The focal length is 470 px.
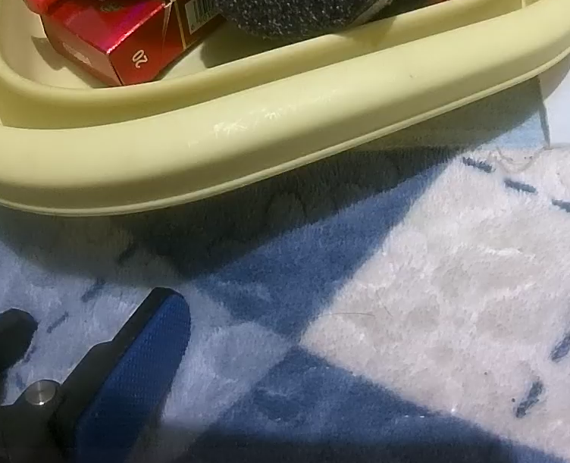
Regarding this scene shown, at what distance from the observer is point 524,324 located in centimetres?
11.3

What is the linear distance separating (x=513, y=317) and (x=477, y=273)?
0.052 ft

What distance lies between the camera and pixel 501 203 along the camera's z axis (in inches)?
5.05

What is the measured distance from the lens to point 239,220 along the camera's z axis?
13.5 centimetres

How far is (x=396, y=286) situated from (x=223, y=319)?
46mm

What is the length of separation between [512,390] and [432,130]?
0.083 meters

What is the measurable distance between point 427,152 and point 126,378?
0.106 m

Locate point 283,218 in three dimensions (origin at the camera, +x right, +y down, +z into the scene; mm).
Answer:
(0, -4, 134)

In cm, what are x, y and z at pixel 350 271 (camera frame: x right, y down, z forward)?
(1.7, 1.1, 12.4)

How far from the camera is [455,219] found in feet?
0.418

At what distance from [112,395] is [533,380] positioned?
0.098m

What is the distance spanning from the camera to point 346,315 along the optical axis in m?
0.119

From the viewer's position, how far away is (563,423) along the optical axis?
100 mm

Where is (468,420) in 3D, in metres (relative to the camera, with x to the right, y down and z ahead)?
(0.043, 0.048, 0.104)

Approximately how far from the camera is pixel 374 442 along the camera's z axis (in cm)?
10.5

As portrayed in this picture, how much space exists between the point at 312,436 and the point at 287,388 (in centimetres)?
1.3

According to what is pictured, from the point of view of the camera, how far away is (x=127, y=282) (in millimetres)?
130

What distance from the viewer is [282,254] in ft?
0.423
